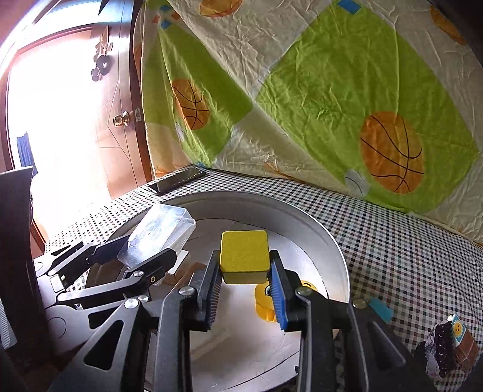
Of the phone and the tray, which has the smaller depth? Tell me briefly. I'd say the tray.
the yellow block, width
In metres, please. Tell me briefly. 0.029 m, roughly.
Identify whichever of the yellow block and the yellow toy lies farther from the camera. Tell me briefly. The yellow toy, it's more distant.
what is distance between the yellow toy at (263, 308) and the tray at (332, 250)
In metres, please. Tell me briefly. It's about 0.092 m.
